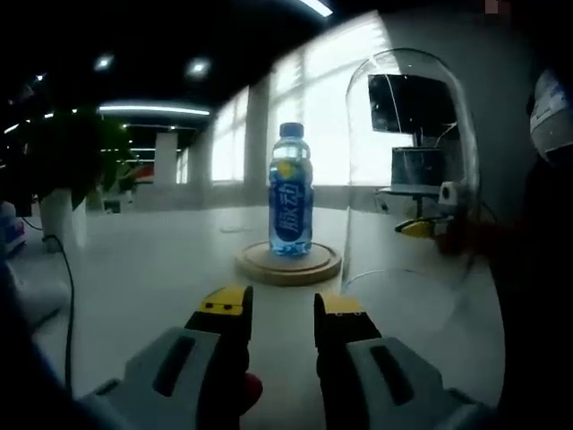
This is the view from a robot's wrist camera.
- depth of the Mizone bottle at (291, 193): 282 mm
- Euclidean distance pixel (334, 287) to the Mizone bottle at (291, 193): 149 mm
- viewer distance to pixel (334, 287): 240 mm
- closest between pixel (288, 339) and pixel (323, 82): pixel (288, 339)
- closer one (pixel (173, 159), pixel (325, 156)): pixel (325, 156)
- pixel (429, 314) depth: 145 mm
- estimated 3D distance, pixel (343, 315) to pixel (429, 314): 153 mm
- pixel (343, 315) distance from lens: 82 mm
